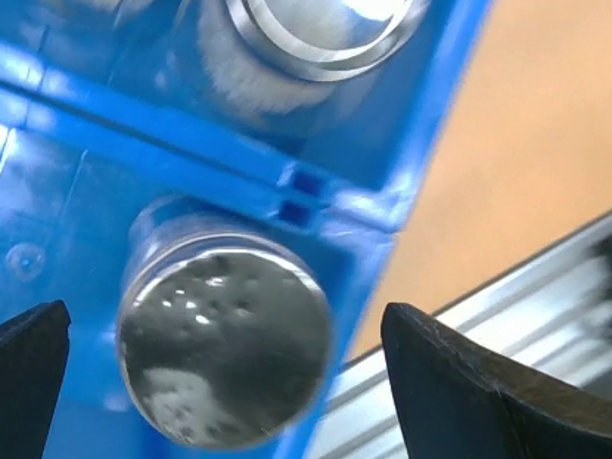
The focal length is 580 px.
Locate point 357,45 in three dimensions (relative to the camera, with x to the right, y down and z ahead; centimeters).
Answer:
(1.7, -6.1, 19.6)

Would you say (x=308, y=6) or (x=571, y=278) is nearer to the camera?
(x=308, y=6)

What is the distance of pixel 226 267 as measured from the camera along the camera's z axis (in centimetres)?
14.4

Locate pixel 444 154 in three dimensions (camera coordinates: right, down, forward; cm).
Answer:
(7.6, -4.1, 33.1)

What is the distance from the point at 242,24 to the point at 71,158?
0.436 feet

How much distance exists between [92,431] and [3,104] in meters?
0.170

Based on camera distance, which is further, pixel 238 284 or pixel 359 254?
pixel 359 254

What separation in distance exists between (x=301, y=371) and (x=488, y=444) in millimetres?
70

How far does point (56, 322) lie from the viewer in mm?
138

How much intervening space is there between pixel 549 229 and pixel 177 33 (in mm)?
239

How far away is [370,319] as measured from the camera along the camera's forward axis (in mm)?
331

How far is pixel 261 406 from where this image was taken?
151mm

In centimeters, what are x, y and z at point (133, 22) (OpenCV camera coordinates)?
(-8.2, -9.8, 27.0)

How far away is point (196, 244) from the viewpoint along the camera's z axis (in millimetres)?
148

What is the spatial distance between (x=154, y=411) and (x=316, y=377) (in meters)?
0.044

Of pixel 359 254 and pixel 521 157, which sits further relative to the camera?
pixel 521 157

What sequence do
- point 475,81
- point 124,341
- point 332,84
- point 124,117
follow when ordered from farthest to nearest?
point 475,81 > point 332,84 > point 124,117 > point 124,341

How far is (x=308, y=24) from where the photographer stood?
19.2 cm

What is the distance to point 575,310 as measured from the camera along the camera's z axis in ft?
1.206

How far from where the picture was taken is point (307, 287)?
15.0 centimetres

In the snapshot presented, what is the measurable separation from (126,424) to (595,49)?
33.2cm

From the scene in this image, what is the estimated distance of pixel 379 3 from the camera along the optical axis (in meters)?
0.197

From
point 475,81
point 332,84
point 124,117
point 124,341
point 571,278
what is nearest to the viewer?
point 124,341
